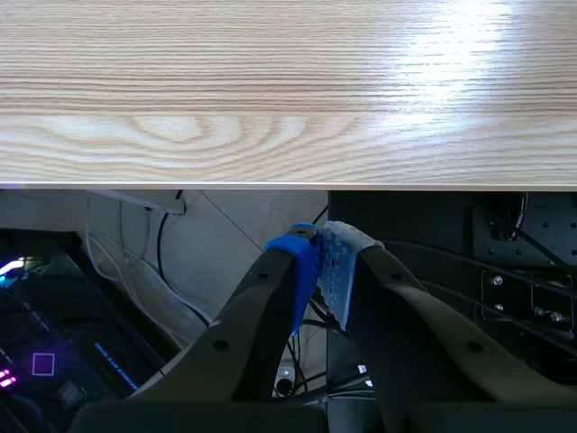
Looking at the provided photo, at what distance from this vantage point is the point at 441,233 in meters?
0.40

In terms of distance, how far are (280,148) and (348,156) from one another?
0.03 m

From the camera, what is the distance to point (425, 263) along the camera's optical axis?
40.0 cm

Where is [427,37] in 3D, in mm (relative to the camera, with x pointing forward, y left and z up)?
(178, -69, 95)

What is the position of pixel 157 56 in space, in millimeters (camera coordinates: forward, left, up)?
(181, 69, 87)

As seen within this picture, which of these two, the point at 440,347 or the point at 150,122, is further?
the point at 150,122

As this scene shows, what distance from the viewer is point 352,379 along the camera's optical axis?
0.39m

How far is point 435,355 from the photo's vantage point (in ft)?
0.22

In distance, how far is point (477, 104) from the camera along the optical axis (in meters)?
0.18

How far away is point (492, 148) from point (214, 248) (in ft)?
2.64

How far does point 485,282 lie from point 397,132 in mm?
285

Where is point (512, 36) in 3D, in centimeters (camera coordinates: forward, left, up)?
(17.7, -11.2, 9.5)

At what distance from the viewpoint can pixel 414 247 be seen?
1.317 feet

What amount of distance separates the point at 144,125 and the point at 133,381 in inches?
28.32

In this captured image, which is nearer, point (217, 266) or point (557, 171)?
point (557, 171)

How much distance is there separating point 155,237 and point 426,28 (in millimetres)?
863

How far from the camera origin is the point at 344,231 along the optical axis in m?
0.12

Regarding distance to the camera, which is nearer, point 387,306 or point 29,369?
point 387,306

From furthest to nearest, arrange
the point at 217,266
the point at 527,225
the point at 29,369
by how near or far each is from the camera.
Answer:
the point at 217,266, the point at 29,369, the point at 527,225

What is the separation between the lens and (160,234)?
91.9 cm

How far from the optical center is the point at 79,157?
0.18 meters

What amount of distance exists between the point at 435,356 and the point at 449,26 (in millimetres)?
176

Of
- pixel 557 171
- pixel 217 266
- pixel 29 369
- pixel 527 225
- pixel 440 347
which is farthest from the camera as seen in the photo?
pixel 217 266
